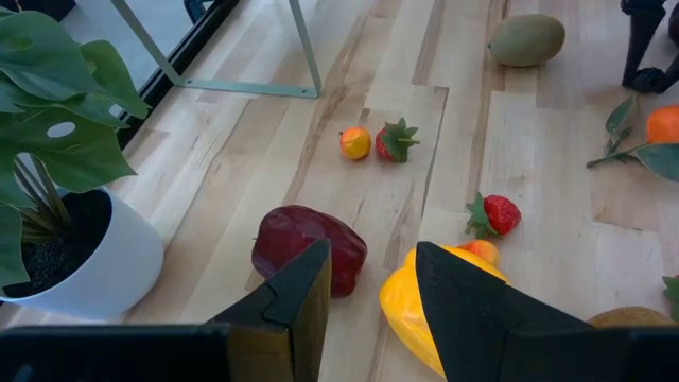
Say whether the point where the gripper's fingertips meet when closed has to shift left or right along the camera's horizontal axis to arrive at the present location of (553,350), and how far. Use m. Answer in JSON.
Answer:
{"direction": "right", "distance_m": 0.019}

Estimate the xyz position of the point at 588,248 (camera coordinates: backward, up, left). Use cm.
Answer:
(-26.0, -4.2, -18.8)

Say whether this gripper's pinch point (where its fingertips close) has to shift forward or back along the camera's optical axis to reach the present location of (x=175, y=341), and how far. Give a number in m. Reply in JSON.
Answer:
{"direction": "back", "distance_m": 0.075}

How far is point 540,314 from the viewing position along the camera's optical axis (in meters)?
0.06

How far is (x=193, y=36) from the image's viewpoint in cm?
49.3

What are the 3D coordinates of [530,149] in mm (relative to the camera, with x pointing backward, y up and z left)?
(-316, 42, -175)

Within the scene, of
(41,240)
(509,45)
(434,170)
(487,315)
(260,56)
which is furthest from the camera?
(260,56)

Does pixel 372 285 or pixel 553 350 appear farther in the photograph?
pixel 372 285

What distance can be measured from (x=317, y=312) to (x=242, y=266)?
9.40 inches

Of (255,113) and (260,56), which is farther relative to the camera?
(260,56)

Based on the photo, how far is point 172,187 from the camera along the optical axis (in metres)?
0.36

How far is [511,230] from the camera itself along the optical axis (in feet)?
0.86

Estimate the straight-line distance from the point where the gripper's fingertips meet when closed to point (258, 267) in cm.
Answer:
16.1

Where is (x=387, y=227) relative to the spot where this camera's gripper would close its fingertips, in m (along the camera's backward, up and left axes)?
(-0.188, -0.010, -0.029)

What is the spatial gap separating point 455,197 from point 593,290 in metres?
0.12

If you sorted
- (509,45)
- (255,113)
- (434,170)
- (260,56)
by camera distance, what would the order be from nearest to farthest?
(434,170)
(509,45)
(255,113)
(260,56)

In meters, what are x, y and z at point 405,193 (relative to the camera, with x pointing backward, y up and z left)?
(-0.313, 0.001, -0.057)

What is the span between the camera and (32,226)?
0.23 metres

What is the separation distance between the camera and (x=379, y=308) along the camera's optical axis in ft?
0.86

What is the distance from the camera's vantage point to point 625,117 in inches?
12.45

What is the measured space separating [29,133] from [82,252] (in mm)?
120

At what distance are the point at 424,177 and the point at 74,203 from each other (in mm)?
286

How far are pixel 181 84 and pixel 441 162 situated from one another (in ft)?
1.18

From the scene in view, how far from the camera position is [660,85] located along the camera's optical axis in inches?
12.36

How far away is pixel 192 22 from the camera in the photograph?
1.720ft

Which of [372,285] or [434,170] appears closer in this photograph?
[372,285]

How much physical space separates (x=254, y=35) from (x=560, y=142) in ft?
1.38
